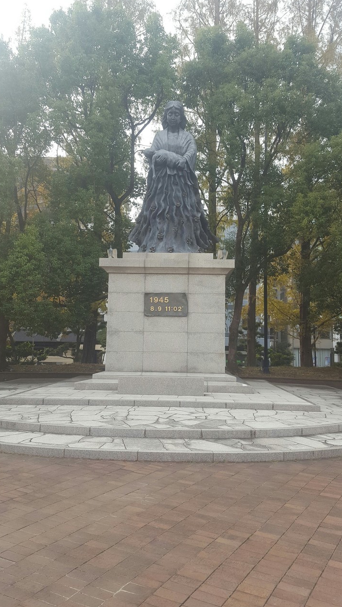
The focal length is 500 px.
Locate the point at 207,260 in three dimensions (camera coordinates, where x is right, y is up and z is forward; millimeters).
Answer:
(838, 975, 11402)

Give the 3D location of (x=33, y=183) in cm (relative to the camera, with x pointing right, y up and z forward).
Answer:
(-574, 501, 2087)

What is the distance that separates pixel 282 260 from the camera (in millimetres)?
21510

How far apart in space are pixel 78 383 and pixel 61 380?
17.9 feet

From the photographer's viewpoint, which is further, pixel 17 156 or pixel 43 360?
pixel 43 360

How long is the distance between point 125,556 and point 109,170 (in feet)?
58.8

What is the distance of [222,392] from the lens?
10.2 metres

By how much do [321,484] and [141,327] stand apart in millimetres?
6816

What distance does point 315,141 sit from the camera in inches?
712

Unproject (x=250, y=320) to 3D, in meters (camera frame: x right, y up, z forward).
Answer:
(3.92, -0.86, 24.80)

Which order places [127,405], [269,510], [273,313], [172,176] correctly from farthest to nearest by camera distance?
[273,313], [172,176], [127,405], [269,510]

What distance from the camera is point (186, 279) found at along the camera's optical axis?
1145 centimetres

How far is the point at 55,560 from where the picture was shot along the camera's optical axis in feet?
10.5

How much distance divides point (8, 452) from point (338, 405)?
703 cm

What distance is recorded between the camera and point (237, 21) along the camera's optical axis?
22211 millimetres

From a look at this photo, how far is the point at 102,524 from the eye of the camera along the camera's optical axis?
12.7 feet

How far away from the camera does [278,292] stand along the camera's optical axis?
57985 millimetres

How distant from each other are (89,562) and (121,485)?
5.41ft

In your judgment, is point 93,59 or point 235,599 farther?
point 93,59

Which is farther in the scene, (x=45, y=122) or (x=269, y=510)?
(x=45, y=122)

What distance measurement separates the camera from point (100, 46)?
18.8 metres

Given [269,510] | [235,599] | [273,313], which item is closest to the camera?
[235,599]

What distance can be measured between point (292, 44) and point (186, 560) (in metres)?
19.5
